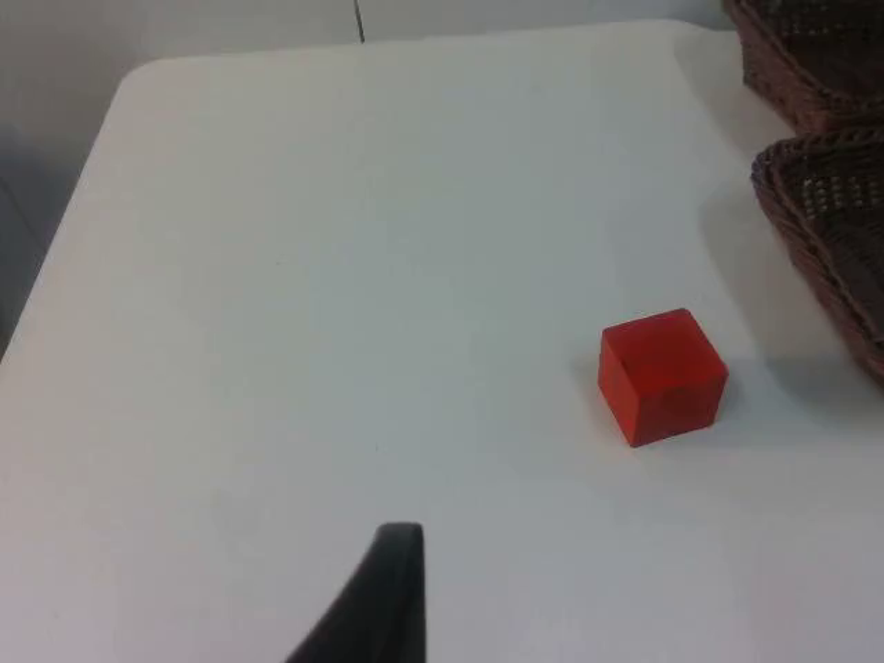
the red cube grasp width (cm) = 6.9
lens-to-red cube distance (cm) = 43.6
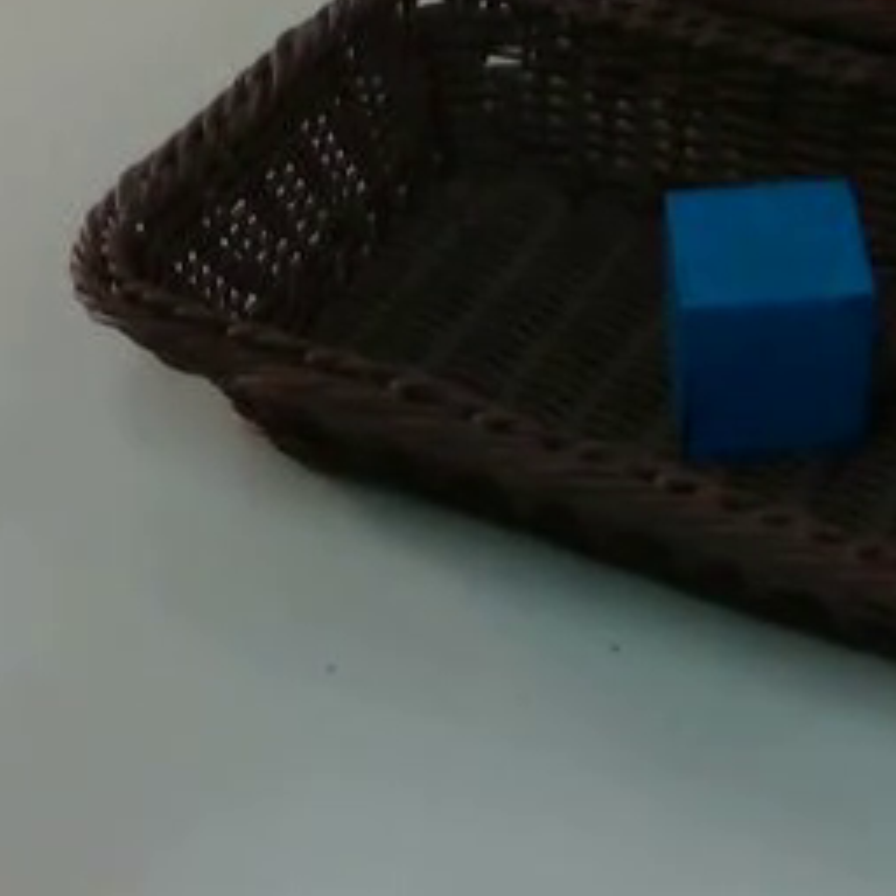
the blue cube grasp width (cm) = 5.2
lens-to-blue cube distance (cm) = 53.2
